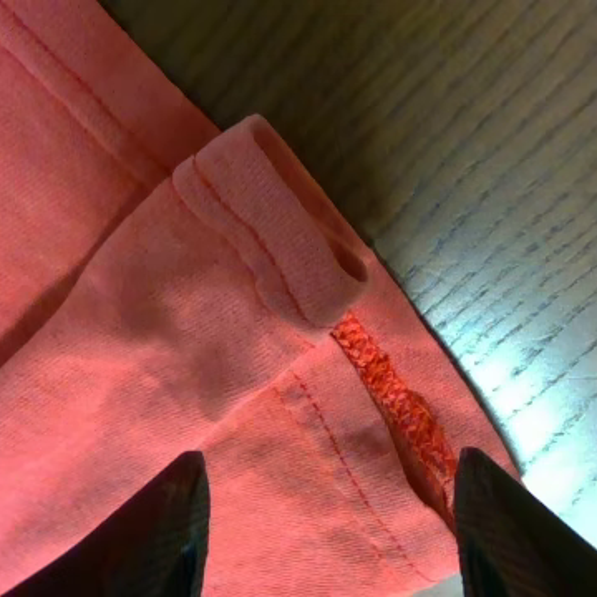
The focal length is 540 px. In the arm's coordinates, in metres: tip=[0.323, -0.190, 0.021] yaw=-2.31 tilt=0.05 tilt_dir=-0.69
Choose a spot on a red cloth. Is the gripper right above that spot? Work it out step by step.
Red cloth: at (88, 264)
Spot straight below the gripper: (329, 401)
Offset right in the image ~ -0.049 m
Offset up in the image ~ 0.032 m
Image right, in the arm's axes = (cos(yaw), sin(yaw)) = (cos(-2.31), sin(-2.31)) = (-0.674, -0.739)
Image up, in the arm's axes = (-sin(yaw), cos(yaw)) = (0.739, -0.674)
Move = offset right * image right + offset up * image up = -0.049 * (-0.674, -0.739) + 0.032 * (0.739, -0.674) = (0.057, 0.015) m
Goal = tip + move = (0.323, -0.190) + (0.057, 0.015) = (0.380, -0.175) m
Distance to move = sqrt(0.057**2 + 0.015**2) = 0.059 m
Lined up (within 0.02 m)? 0.059 >= 0.02, so no
